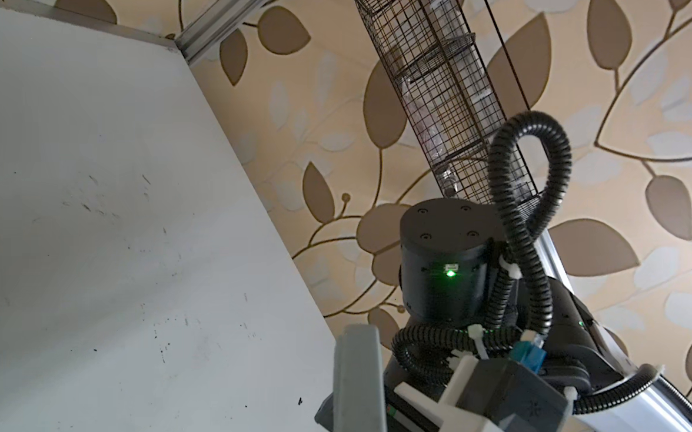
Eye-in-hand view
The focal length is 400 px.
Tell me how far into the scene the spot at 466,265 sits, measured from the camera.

23.3 centimeters

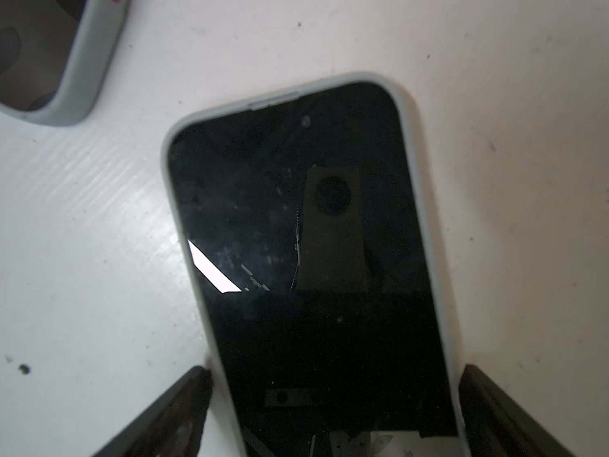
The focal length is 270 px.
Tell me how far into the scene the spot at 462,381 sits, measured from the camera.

9.0 centimeters

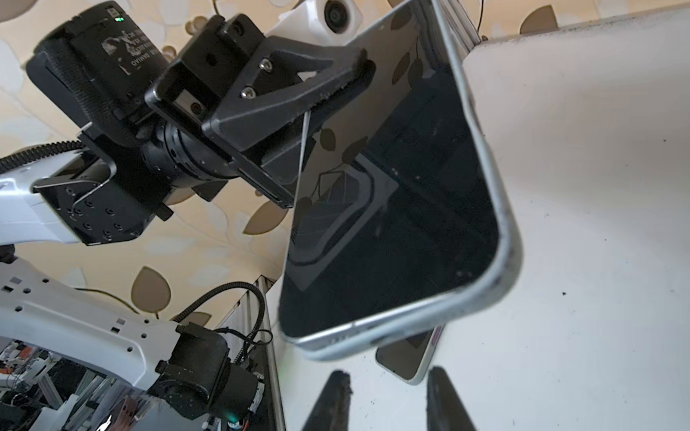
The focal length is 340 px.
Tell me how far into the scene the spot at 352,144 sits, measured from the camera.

12.8 centimeters

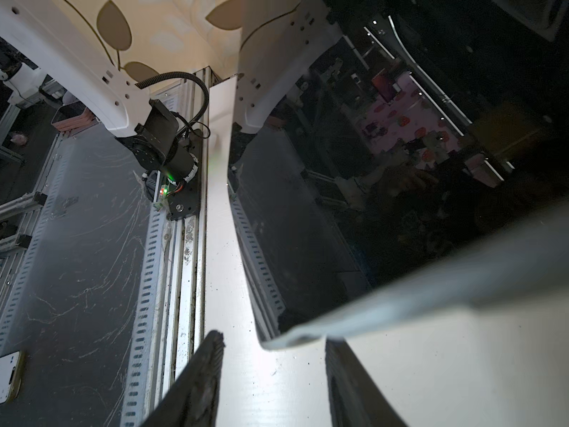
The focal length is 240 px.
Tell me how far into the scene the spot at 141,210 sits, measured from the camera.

48.3 centimeters

